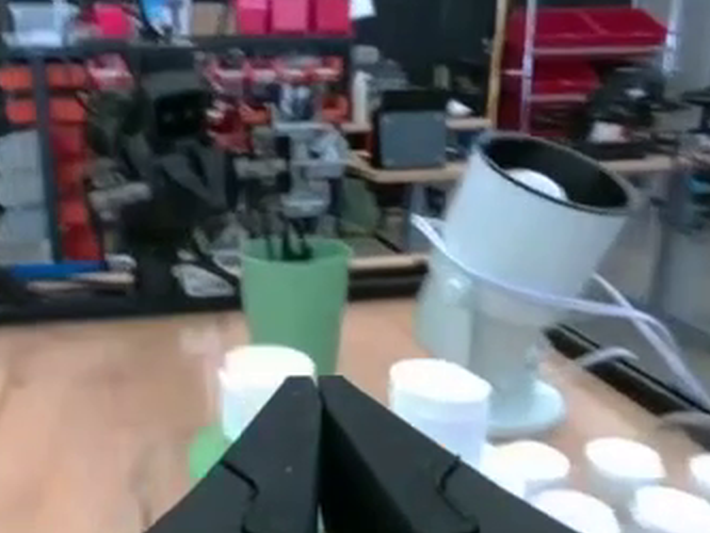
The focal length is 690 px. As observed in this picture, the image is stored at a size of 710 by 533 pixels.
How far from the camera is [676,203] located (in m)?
3.035

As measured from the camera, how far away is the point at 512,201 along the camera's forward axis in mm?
444

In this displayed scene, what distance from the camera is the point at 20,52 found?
7.629 ft

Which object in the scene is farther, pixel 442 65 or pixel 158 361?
pixel 442 65

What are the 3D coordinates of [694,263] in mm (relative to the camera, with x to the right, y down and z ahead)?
(1661, -11, 3740)

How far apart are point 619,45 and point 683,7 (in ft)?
3.744

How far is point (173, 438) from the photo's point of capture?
485 mm

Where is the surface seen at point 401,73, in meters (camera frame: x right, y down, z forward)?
(0.296, -1.315, 4.860)

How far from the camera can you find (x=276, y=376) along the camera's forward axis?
0.197 metres

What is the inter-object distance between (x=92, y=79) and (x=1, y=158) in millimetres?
492

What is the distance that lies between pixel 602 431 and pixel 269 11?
195.4cm

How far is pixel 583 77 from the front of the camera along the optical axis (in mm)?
4122

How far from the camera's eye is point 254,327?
0.516m

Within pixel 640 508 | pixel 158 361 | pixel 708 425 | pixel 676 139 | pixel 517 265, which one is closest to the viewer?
pixel 640 508

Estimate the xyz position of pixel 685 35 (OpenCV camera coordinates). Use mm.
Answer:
(2142, -1523, 4982)

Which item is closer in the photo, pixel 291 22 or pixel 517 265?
pixel 517 265

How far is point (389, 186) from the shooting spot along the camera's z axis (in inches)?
95.43

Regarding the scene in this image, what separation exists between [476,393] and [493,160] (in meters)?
0.319

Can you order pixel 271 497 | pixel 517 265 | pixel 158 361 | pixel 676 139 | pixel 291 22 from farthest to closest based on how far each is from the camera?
pixel 676 139 > pixel 291 22 > pixel 158 361 > pixel 517 265 > pixel 271 497

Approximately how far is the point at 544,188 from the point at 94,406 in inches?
14.55

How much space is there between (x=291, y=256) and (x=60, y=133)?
217.2cm

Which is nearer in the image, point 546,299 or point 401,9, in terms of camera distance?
point 546,299

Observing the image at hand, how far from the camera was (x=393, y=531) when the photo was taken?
6.7cm
